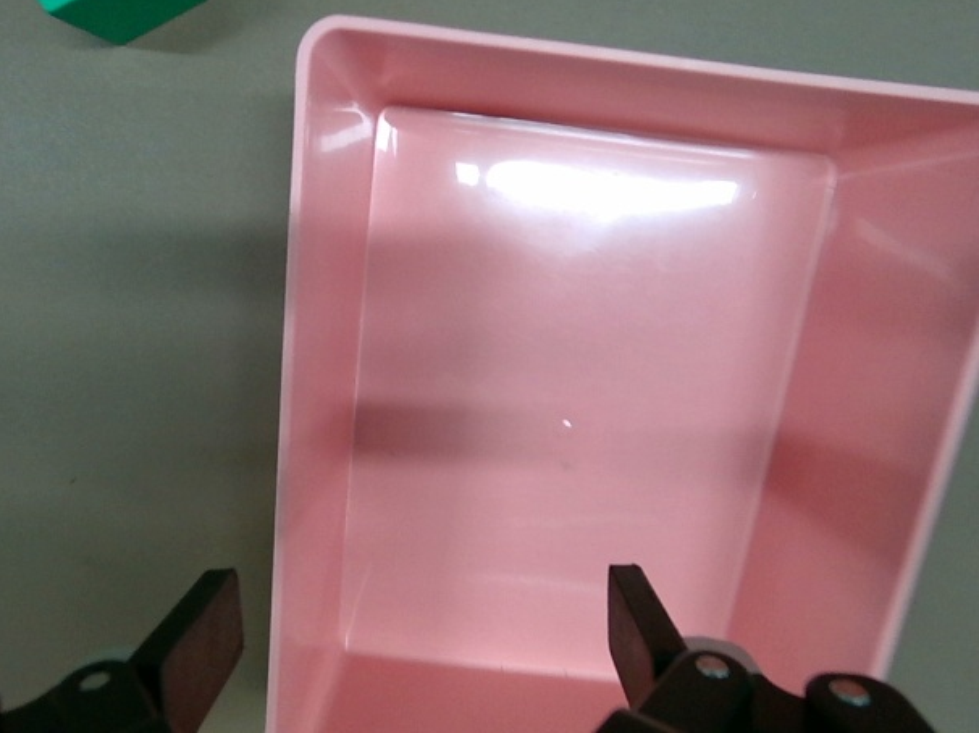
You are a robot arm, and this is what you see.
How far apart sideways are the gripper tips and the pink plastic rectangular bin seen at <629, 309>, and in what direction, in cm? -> 9.3 cm to the right
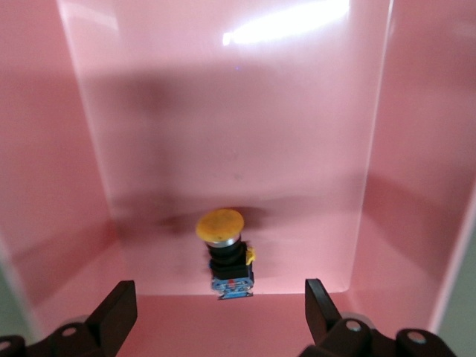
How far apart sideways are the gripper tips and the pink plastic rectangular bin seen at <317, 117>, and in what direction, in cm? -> 7.0 cm to the right
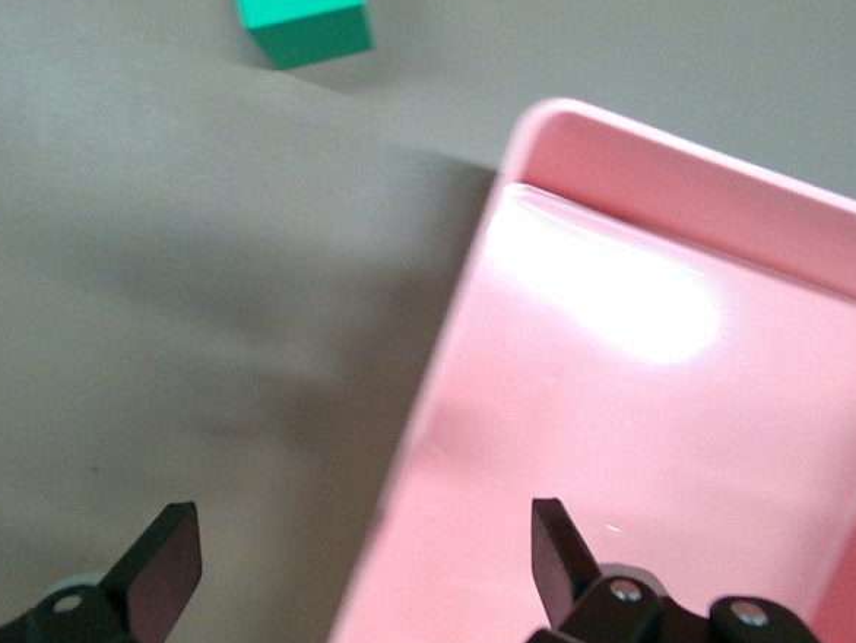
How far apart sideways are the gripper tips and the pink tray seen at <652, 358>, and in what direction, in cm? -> 13.4 cm to the right
